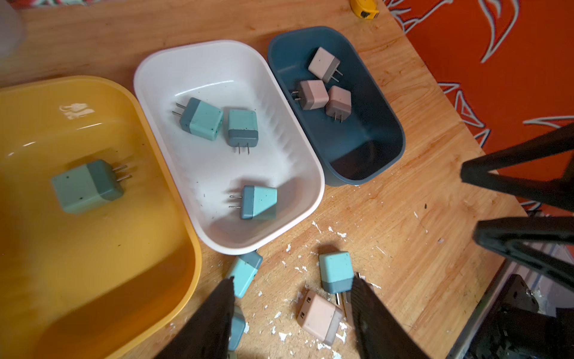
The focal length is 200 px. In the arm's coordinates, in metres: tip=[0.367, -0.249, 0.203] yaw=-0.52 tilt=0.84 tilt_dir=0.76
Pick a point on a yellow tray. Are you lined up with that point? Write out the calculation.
Yellow tray: pixel (100, 272)
Where the gripper would land, going straight down: (250, 263)
Offset right in the picture: about -0.156 m
Offset up in the picture: about -0.007 m
Picture right, in the arm's axes = (cos(yaw), sin(yaw)) = (cos(-0.52), sin(-0.52)) = (0.868, -0.497)
Picture up, in the arm's axes = (-sin(yaw), cos(yaw)) = (0.497, 0.868)
Move = offset right * picture right + offset up * picture up = -0.156 * (0.868, -0.497) + (-0.007) * (0.497, 0.868) = (-0.139, 0.071) m
Goal = tip + move = (0.367, -0.249) + (-0.139, 0.071) = (0.228, -0.178) m
Distance to move = sqrt((-0.139)^2 + 0.071^2) = 0.156 m
Lined up (within 0.02 m)? 0.156 >= 0.02, so no
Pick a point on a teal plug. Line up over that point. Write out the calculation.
Teal plug: pixel (258, 197)
Where the gripper would land, going straight down: (250, 263)
Offset right in the picture: about 0.006 m
Offset up in the picture: about 0.075 m
Picture right, in the arm's axes = (cos(yaw), sin(yaw)) = (cos(-0.52), sin(-0.52)) = (0.868, -0.497)
Picture up, in the arm's axes = (-sin(yaw), cos(yaw)) = (0.497, 0.868)
Move = offset right * picture right + offset up * picture up = 0.006 * (0.868, -0.497) + 0.075 * (0.497, 0.868) = (0.042, 0.062) m
Goal = tip + move = (0.367, -0.249) + (0.042, 0.062) = (0.409, -0.187) m
Distance to move = sqrt(0.042^2 + 0.062^2) = 0.075 m
Already lined up (within 0.02 m)? 0.075 >= 0.02, so no
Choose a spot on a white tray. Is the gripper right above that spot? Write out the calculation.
White tray: pixel (220, 72)
Where the gripper would land, going straight down: (250, 263)
Offset right in the picture: about -0.060 m
Offset up in the picture: about 0.250 m
Picture right, in the arm's axes = (cos(yaw), sin(yaw)) = (cos(-0.52), sin(-0.52)) = (0.868, -0.497)
Picture up, in the arm's axes = (-sin(yaw), cos(yaw)) = (0.497, 0.868)
Move = offset right * picture right + offset up * picture up = -0.060 * (0.868, -0.497) + 0.250 * (0.497, 0.868) = (0.072, 0.247) m
Goal = tip + move = (0.367, -0.249) + (0.072, 0.247) = (0.439, -0.002) m
Distance to move = sqrt(0.072^2 + 0.247^2) = 0.257 m
Lined up (within 0.02 m)? 0.257 >= 0.02, so no
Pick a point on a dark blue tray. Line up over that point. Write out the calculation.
Dark blue tray: pixel (357, 147)
Where the gripper would land, going straight down: (250, 263)
Offset right in the picture: about 0.188 m
Offset up in the picture: about 0.179 m
Picture right, in the arm's axes = (cos(yaw), sin(yaw)) = (cos(-0.52), sin(-0.52)) = (0.868, -0.497)
Picture up, in the arm's axes = (-sin(yaw), cos(yaw)) = (0.497, 0.868)
Move = offset right * picture right + offset up * picture up = 0.188 * (0.868, -0.497) + 0.179 * (0.497, 0.868) = (0.252, 0.062) m
Goal = tip + move = (0.367, -0.249) + (0.252, 0.062) = (0.619, -0.187) m
Distance to move = sqrt(0.252^2 + 0.062^2) = 0.260 m
Already lined up (within 0.02 m)? 0.260 >= 0.02, so no
